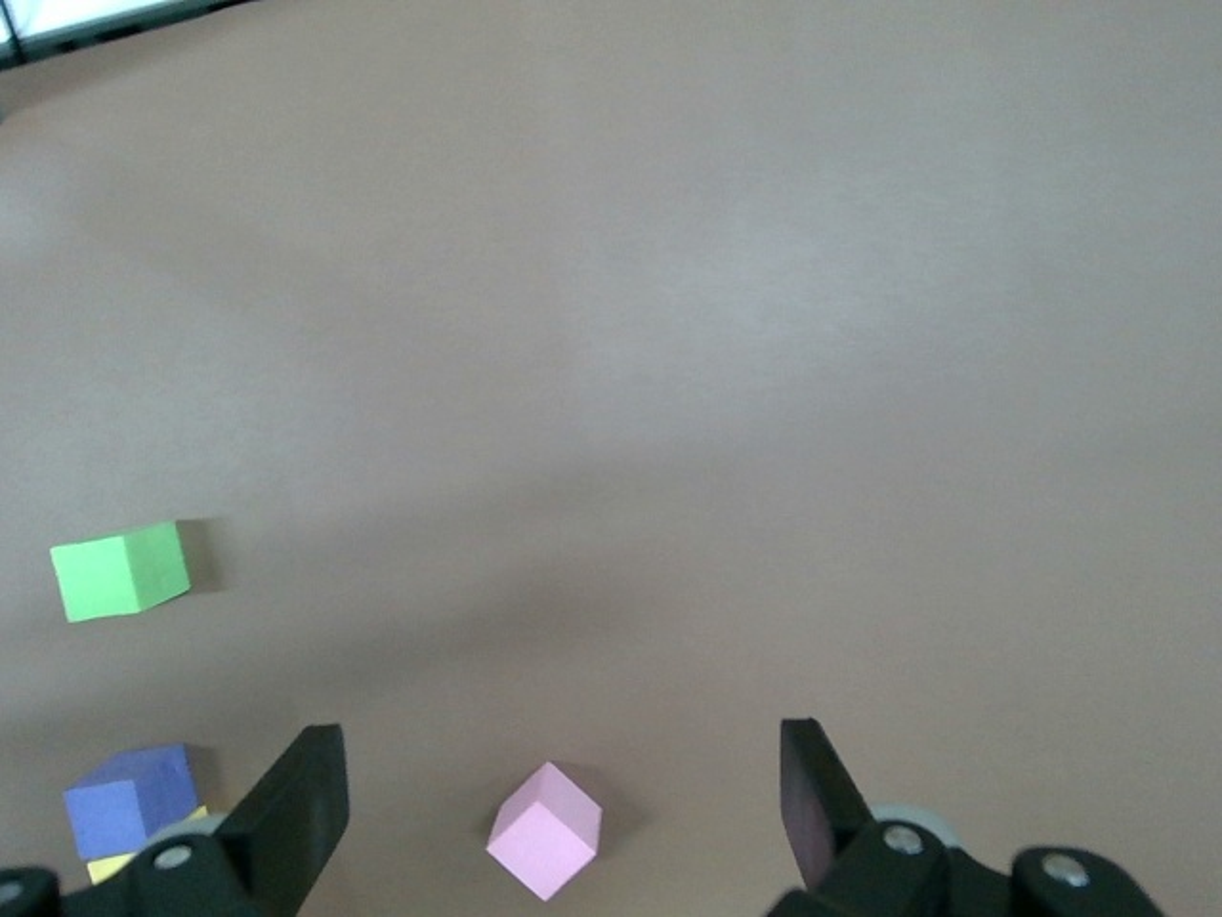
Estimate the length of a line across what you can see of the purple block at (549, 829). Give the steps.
Actual size ~ 8.0 cm
Edges: (510, 872), (583, 793)
Apparent size = sqrt((583 - 510)**2 + (872 - 793)**2) = 108 px
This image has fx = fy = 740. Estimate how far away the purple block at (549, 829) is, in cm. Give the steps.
Depth = focal length * actual size / apparent size = 740 * 8.0 / 108 = 54.8 cm
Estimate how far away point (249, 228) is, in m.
0.582
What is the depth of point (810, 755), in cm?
13.0
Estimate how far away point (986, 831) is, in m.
0.602
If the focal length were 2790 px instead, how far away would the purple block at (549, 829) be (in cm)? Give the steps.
Depth = focal length * actual size / apparent size = 2790 * 8.0 / 108 = 206.7 cm
